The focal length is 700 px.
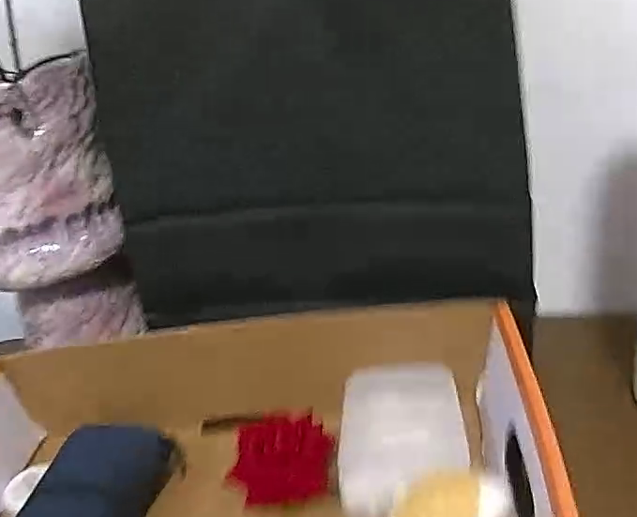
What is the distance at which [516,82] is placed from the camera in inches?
13.72

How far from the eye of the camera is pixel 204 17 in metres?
0.387

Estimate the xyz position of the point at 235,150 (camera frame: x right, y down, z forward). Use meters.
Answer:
(-0.048, -0.065, 0.413)

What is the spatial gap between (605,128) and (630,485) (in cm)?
25.2

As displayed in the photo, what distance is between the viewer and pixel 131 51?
400mm

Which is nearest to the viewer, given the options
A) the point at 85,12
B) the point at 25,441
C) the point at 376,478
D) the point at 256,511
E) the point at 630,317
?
the point at 376,478

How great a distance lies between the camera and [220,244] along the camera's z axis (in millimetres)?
437

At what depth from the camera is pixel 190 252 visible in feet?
1.448

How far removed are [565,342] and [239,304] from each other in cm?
22.9

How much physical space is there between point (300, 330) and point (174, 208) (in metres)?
0.113

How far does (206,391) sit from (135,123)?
173mm

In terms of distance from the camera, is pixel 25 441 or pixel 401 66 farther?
pixel 25 441

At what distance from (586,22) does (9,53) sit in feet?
1.250

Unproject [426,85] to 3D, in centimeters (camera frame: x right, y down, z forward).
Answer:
(5.7, -9.5, 36.7)

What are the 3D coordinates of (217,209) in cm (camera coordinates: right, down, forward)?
(-6.2, -3.1, 42.9)

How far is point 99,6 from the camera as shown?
0.392m

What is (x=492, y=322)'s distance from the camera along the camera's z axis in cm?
39.0

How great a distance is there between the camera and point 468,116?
366 millimetres

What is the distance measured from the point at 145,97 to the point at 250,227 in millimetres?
104

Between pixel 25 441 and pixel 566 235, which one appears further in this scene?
pixel 566 235

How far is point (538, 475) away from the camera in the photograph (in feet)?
0.887

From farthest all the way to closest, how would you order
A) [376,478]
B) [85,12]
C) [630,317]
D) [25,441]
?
[630,317], [25,441], [85,12], [376,478]
